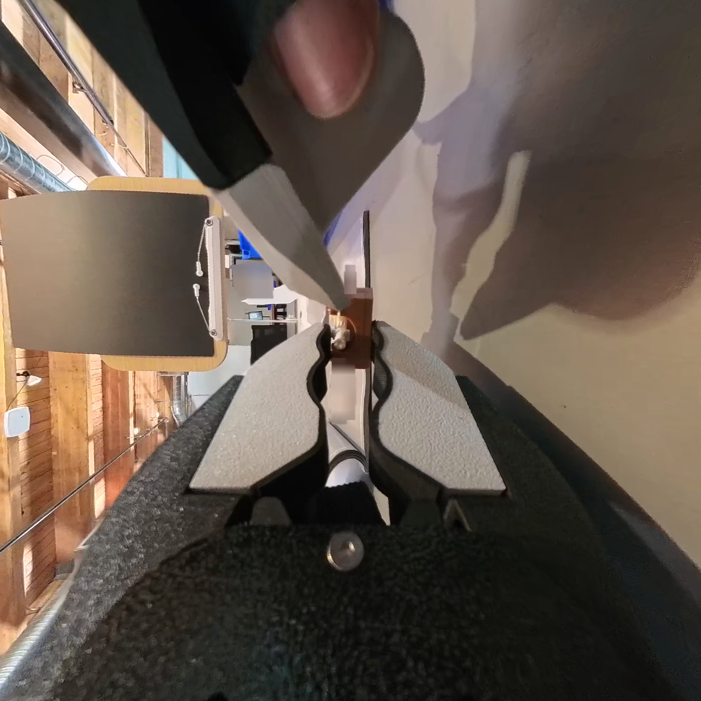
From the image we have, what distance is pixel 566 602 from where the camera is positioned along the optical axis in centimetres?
4.4

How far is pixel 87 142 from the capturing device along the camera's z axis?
121.64 inches

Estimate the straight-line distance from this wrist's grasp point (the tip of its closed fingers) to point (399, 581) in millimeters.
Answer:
108

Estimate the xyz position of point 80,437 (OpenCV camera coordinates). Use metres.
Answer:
(-3.459, 1.122, 3.773)

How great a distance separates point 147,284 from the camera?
1.746 ft

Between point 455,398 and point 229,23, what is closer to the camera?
point 229,23

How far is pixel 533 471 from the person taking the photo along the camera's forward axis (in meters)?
0.066

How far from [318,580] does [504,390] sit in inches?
3.24

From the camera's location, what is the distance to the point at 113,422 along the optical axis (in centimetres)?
474.8

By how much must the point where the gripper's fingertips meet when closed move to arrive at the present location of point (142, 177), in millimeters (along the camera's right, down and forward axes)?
(-357, -287, 364)

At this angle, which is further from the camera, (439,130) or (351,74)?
(439,130)

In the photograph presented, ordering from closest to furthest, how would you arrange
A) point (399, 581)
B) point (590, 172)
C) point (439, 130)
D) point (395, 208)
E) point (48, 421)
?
point (399, 581) < point (590, 172) < point (439, 130) < point (395, 208) < point (48, 421)

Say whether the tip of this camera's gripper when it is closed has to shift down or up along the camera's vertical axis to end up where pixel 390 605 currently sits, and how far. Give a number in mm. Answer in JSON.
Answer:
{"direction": "down", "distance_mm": 48}

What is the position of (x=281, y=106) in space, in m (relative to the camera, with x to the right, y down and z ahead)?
(-0.015, -0.053, 0.064)

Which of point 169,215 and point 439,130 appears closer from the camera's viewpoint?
point 439,130

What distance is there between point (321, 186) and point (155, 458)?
77mm

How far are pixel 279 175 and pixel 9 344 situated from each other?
3999 millimetres

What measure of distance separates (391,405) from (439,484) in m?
0.025

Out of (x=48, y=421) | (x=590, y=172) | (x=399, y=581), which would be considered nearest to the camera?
(x=399, y=581)

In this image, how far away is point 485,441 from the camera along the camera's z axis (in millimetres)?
73

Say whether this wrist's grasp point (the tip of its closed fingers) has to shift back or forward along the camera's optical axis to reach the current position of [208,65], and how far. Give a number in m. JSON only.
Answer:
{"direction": "back", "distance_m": 0.092}

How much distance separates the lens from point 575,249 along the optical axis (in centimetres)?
7.7

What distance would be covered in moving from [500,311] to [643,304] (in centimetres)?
4.0

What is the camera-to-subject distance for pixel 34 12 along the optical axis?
286.5cm

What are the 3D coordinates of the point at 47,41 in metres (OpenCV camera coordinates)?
(-3.181, -3.250, 3.089)

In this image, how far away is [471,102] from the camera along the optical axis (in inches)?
4.47

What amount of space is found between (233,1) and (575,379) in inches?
4.24
